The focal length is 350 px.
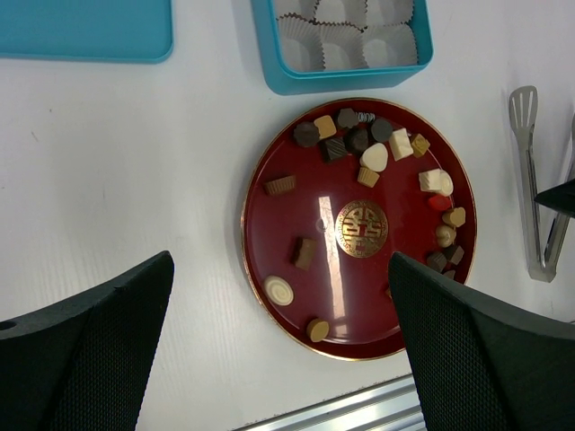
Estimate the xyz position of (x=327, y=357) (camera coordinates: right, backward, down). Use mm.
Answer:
(46, -415, 166)

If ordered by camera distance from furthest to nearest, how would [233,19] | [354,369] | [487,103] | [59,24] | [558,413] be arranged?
[487,103] > [354,369] > [233,19] > [59,24] > [558,413]

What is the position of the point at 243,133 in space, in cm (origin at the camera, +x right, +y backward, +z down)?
(-4.9, -38.6, -9.2)

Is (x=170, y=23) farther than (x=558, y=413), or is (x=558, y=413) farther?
(x=170, y=23)

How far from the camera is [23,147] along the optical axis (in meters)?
0.33

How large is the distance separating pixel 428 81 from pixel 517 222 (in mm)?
239

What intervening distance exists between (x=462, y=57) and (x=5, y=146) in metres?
0.54

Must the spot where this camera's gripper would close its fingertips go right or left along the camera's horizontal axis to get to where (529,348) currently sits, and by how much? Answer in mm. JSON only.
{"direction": "right", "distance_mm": 48}

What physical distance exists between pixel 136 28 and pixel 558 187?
514 millimetres

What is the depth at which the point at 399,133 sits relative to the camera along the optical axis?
1.387ft

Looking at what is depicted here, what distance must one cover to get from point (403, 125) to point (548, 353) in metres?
0.41

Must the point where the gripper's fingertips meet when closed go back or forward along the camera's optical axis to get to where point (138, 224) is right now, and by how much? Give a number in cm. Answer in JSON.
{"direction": "forward", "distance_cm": 20.6}

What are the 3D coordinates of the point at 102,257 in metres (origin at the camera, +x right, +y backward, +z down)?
(-0.183, -0.346, 0.039)

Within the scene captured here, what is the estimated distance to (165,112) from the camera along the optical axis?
36.3 centimetres

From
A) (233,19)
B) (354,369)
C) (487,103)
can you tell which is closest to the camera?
(233,19)

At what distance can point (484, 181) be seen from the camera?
1.580 ft

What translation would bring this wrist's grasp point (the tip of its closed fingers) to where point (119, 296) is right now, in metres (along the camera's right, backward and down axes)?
(-0.045, 0.048, 0.005)

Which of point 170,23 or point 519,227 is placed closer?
point 170,23

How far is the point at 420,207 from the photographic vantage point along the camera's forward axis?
44.7 cm

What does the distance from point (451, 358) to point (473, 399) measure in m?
0.01

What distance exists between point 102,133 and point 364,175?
0.921ft

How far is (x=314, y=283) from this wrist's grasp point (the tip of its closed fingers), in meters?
0.27

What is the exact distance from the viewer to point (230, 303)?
382 millimetres

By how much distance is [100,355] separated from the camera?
9.1 centimetres

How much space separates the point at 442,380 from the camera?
101mm

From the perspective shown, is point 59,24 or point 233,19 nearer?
point 59,24

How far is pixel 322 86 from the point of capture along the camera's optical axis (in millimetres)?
393
